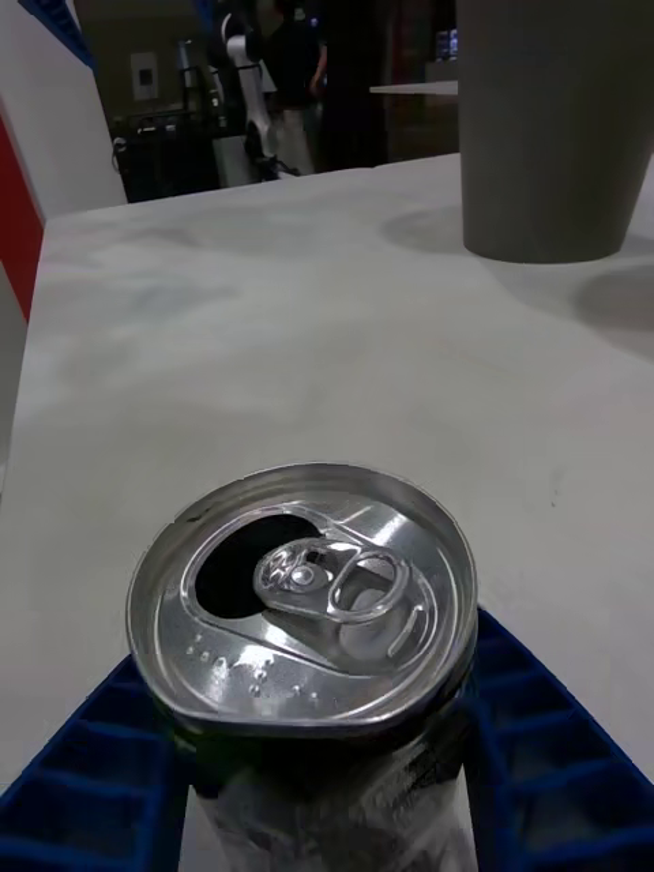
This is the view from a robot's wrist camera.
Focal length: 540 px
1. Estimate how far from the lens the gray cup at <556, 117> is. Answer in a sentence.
From the lens, the gray cup at <556, 117> is about 421 millimeters away.
